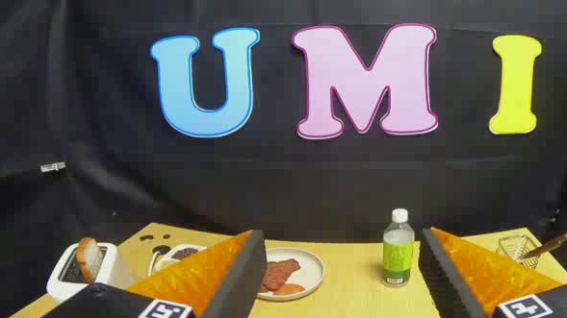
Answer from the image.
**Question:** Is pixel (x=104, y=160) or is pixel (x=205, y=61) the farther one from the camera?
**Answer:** pixel (x=104, y=160)

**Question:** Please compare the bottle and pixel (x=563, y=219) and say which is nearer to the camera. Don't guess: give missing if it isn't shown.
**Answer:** the bottle

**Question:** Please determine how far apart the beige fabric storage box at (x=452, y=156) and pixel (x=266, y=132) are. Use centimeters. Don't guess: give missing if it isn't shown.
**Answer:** missing

